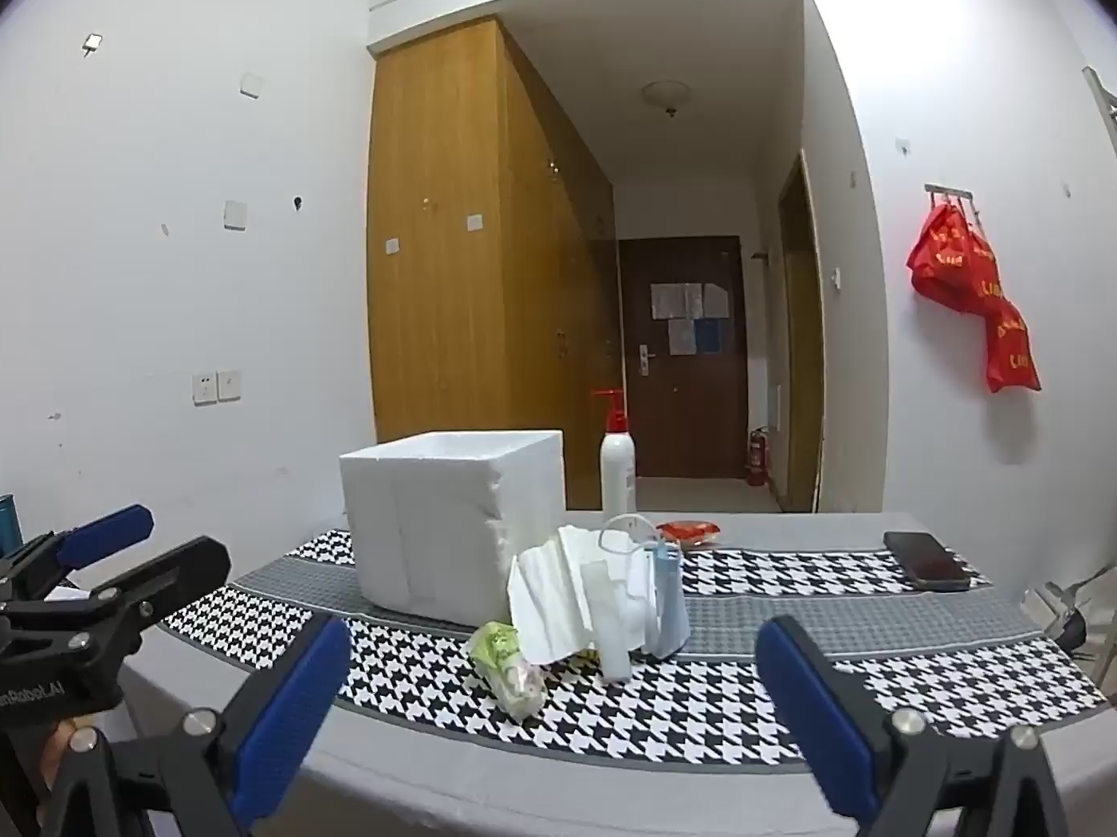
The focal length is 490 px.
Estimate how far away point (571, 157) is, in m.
2.443
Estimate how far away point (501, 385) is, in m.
1.690
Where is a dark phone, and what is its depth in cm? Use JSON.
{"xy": [930, 565], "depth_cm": 43.0}
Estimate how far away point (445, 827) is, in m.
0.216
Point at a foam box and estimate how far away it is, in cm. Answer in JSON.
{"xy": [442, 507], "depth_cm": 41.8}
